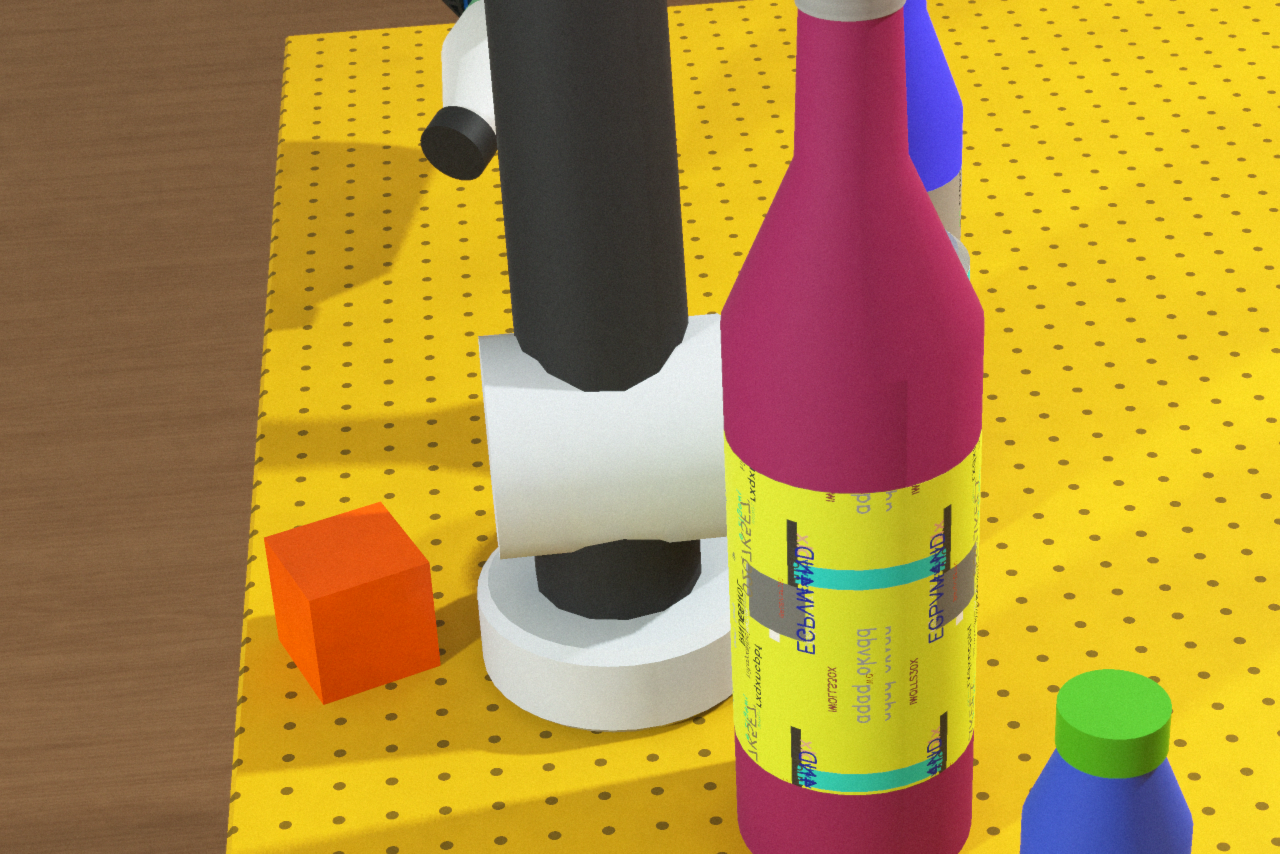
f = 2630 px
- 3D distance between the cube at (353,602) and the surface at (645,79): 210 millimetres
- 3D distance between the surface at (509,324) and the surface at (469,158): 81 millimetres
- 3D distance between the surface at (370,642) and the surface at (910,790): 211 millimetres
